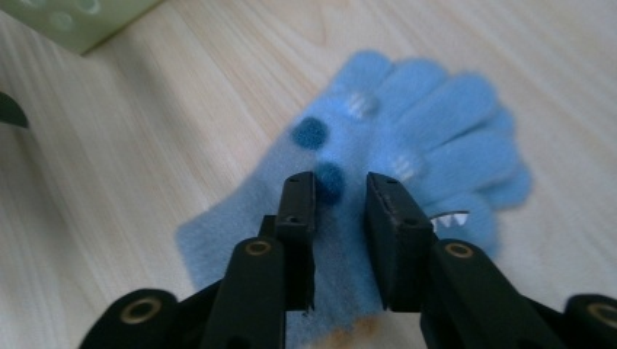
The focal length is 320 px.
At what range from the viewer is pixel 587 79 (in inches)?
5.02

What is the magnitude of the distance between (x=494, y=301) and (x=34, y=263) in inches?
7.73

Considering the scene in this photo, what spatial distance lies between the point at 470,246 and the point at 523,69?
105 millimetres

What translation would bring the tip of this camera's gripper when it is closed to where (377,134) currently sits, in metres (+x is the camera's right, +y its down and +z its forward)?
(0.017, -0.021, 0.006)

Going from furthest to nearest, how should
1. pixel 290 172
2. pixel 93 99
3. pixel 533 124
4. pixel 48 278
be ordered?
pixel 93 99
pixel 48 278
pixel 533 124
pixel 290 172

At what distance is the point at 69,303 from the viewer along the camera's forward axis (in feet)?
0.48

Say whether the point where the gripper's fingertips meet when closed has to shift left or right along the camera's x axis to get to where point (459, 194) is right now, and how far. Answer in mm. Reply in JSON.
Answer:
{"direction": "right", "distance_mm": 46}

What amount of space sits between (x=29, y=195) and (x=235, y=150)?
11.5 cm

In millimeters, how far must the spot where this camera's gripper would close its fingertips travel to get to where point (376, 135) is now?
27

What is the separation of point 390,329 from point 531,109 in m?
0.10

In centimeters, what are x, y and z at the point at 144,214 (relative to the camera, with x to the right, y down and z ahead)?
(-7.8, 1.9, 15.0)

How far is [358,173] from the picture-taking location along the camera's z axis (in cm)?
10.0

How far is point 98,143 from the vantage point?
16.5 centimetres

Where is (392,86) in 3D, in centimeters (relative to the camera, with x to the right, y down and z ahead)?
(3.4, -3.5, 12.6)

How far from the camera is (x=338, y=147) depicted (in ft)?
0.37

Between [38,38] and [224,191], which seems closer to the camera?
[224,191]

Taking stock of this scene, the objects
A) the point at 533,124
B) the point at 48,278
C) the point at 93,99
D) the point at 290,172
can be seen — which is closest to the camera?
the point at 290,172

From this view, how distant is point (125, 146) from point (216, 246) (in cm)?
8.5

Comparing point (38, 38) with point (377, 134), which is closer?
point (377, 134)

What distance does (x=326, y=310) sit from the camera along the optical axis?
0.10m

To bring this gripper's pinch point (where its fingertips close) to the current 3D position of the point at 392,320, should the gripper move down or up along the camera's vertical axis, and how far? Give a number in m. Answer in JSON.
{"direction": "down", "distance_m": 0.049}

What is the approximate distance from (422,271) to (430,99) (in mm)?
73

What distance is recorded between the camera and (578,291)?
11.1cm

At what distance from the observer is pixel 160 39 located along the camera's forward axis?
173 mm

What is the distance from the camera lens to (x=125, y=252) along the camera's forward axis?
147 millimetres

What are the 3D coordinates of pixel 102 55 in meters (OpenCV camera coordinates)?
(-0.116, -0.067, 0.178)

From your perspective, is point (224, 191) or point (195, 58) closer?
point (224, 191)
